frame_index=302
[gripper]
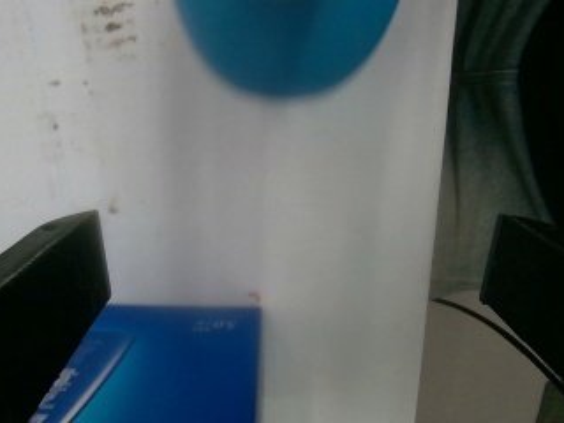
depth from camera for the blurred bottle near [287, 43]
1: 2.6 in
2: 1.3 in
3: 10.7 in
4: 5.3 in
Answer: 3
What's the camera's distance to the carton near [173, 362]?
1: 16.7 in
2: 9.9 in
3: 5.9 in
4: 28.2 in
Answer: 2
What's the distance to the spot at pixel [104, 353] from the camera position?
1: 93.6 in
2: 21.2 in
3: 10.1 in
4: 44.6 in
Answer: 3
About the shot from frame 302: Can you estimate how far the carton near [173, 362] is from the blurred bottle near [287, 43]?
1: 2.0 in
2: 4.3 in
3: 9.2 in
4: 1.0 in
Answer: 3
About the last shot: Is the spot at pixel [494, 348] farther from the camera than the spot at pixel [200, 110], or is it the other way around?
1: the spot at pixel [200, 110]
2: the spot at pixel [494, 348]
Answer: 2
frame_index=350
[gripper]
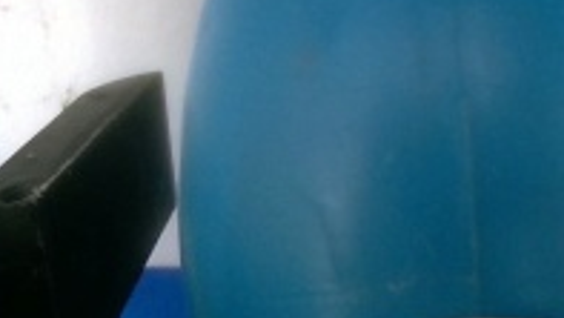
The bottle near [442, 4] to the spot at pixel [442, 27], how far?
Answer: 0.1 in
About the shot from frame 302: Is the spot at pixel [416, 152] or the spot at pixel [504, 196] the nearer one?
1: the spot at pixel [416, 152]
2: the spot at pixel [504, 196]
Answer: 1
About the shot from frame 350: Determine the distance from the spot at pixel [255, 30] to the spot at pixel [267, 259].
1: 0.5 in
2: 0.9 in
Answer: 2
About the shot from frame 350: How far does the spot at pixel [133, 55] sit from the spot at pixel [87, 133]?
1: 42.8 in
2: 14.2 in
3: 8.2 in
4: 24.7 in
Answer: 3
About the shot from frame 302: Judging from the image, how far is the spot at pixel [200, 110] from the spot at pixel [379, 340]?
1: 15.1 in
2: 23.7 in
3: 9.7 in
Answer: 3
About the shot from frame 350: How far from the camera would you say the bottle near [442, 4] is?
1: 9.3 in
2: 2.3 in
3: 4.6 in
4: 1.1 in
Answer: 2
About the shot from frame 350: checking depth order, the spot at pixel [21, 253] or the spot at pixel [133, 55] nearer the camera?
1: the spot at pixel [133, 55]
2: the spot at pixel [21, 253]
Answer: 2
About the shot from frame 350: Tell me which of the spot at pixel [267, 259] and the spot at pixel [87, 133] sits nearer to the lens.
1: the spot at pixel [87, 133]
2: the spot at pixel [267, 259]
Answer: 2
